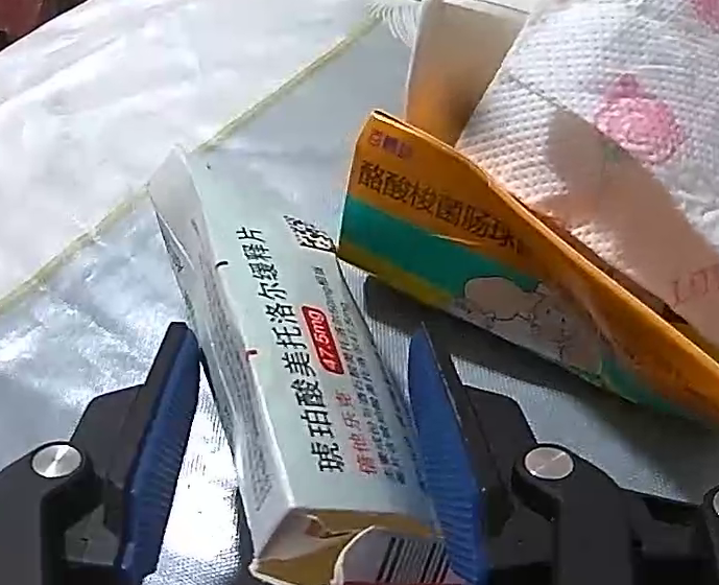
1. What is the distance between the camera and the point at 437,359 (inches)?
4.2 in.
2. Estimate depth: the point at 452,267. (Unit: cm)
13.7 cm.
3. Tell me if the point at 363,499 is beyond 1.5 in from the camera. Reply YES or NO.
YES.
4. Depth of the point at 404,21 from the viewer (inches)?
10.7 in.
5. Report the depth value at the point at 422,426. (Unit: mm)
104 mm.
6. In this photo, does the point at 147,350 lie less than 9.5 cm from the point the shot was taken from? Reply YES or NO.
NO.
